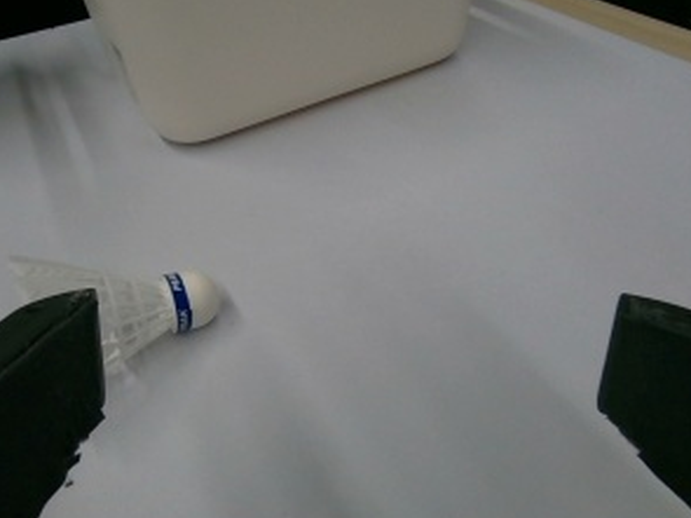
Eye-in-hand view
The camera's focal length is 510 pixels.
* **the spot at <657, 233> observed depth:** 26.2 cm
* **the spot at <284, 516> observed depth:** 17.2 cm
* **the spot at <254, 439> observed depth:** 19.1 cm
